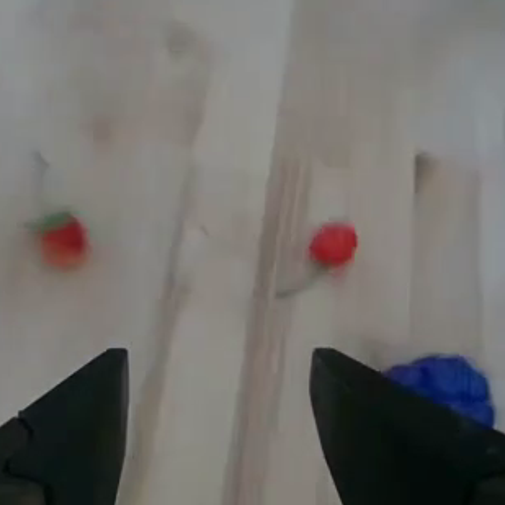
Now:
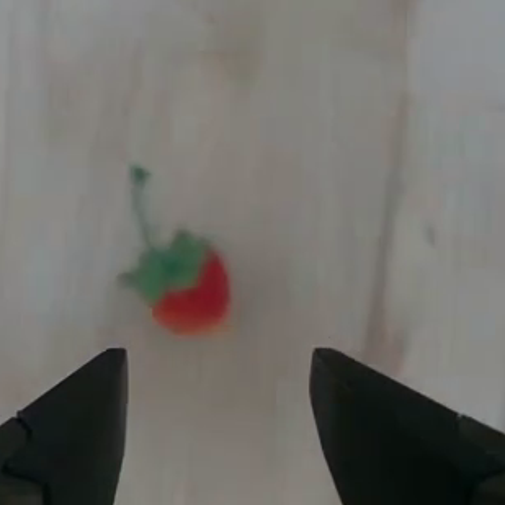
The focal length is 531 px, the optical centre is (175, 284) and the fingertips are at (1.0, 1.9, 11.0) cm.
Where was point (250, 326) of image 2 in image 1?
[96, 266]
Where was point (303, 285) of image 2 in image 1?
[129, 249]
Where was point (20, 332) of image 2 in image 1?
out of view
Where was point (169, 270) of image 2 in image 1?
[49, 221]
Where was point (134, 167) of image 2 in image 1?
[38, 153]
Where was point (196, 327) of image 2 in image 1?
[64, 260]
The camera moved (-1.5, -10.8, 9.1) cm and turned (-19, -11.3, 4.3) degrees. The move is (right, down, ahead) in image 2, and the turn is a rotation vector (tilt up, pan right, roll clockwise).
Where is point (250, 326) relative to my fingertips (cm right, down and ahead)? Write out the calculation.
In image 1: (96, 266)
Lens distortion: small
Without the rotation = (96, 266) rotated by (19, 11.3, -4.3) degrees = (192, 84)
Shift in y = 84 - 326 = -242 px
Pixels from centre = 84 - 284 = -200 px
Depth = (focal length * move down - pixels from centre * move ahead) / shift = (531 * (-10.8) - (-200) * 9.1) / (-242) = (-5734.8 - (-1820)) / (-242) = -3914.8 / (-242) = 16.2 cm
Right of the camera = (x - centre x) * depth / focal length = (250 - 175) * 16.2 / 531 = 2.3 cm
Down from the camera = (y - centre y) * depth / focal length = (326 - 284) * 16.2 / 531 = 1.3 cm
Offset = (right, down, depth) - fingertips = (2.3, 1.3, 16.2) - (1.0, 1.9, 11.0) = (1.3, -0.6, 5.2) cm
If I closed now, would that point be between the fingertips? no
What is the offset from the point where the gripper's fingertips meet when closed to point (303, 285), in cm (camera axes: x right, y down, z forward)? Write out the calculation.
In image 1: (129, 249)
Lens distortion: small
Without the rotation = (129, 249) rotated by (19, 11.3, -4.3) degrees = (226, 60)
Shift in y = 60 - 285 = -225 px
Pixels from centre = 60 - 284 = -224 px
Depth = (focal length * move down - pixels from centre * move ahead) / shift = (531 * (-10.8) - (-224) * 9.1) / (-225) = (-5734.8 - (-2038.4)) / (-225) = -3696.4 / (-225) = 16.4 cm
Right of the camera = (x - centre x) * depth / focal length = (303 - 175) * 16.4 / 531 = 4.0 cm
Down from the camera = (y - centre y) * depth / focal length = (285 - 284) * 16.4 / 531 = 0.0 cm
Offset = (right, down, depth) - fingertips = (4.0, 0.0, 16.4) - (1.0, 1.9, 11.0) = (3.0, -1.9, 5.4) cm
If I closed now, would that point be between the fingertips? no
